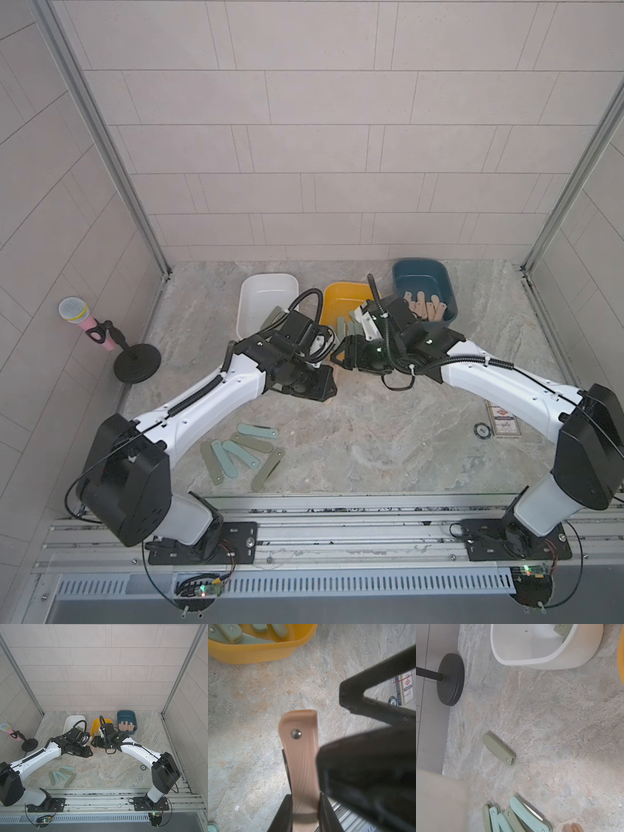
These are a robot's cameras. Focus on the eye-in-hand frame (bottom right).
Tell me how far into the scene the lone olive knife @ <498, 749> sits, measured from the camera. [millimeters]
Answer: roughly 437 millimeters
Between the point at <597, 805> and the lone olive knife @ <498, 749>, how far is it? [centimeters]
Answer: roughly 22.5 centimeters
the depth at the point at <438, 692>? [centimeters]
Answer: roughly 64.0 centimeters
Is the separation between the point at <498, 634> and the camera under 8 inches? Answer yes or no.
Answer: no
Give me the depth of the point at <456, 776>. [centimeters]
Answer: roughly 59.0 centimeters
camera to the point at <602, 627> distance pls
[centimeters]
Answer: roughly 26.2 centimeters
